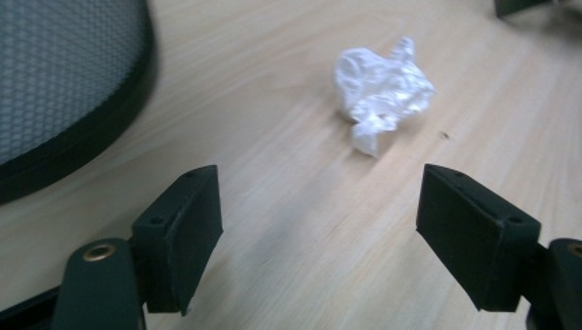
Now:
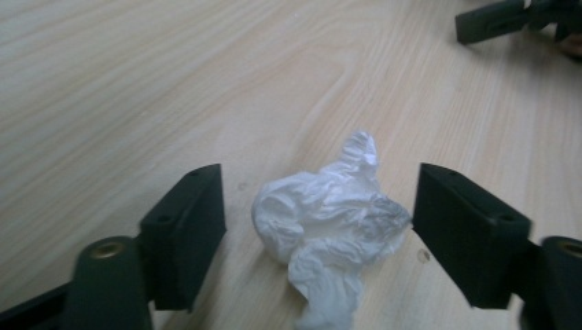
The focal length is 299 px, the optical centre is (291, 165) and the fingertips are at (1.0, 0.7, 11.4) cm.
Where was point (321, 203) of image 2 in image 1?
[373, 71]
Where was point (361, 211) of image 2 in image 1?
[399, 77]
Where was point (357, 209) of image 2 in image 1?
[396, 76]
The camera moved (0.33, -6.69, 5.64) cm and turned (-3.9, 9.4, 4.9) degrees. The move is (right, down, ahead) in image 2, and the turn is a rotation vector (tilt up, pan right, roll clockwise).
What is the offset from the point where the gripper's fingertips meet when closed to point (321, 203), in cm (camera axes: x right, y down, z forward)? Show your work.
In image 1: (373, 71)
Lens distortion: small
With the camera's turn undone = (373, 71) rotated by (3.9, -9.4, -4.9) degrees = (314, 47)
Disparity in y = 47 - 203 = -156 px
Pixels from centre = 47 - 165 = -118 px
Depth = (focal length · move down - pixels from centre · move ahead) / disparity = (299 · (-6.69) - (-118) · 5.64) / (-156) = (-2000.31 - (-665.52)) / (-156) = -1334.79 / (-156) = 8.6 cm
Right of the camera = (x - centre x) · depth / focal length = (321 - 291) · 8.6 / 299 = 0.9 cm
Down from the camera = (y - centre y) · depth / focal length = (203 - 165) · 8.6 / 299 = 1.1 cm
Offset = (right, down, depth) - fingertips = (0.9, 1.1, 8.6) - (1.0, 0.7, 11.4) = (-0.1, 0.4, -2.8) cm
Would the fingertips close on that exact spot? maybe
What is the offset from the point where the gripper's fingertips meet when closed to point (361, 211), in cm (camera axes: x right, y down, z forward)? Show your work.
In image 1: (399, 77)
Lens distortion: small
With the camera's turn undone = (399, 77) rotated by (3.9, -9.4, -4.9) degrees = (340, 52)
Disparity in y = 52 - 211 = -159 px
Pixels from centre = 52 - 165 = -113 px
Depth = (focal length · move down - pixels from centre · move ahead) / disparity = (299 · (-6.69) - (-113) · 5.64) / (-159) = (-2000.31 - (-637.32)) / (-159) = -1362.99 / (-159) = 8.6 cm
Right of the camera = (x - centre x) · depth / focal length = (361 - 291) · 8.6 / 299 = 2.0 cm
Down from the camera = (y - centre y) · depth / focal length = (211 - 165) · 8.6 / 299 = 1.3 cm
Offset = (right, down, depth) - fingertips = (2.0, 1.3, 8.6) - (1.0, 0.7, 11.4) = (1.0, 0.6, -2.8) cm
Would the fingertips close on that exact spot? maybe
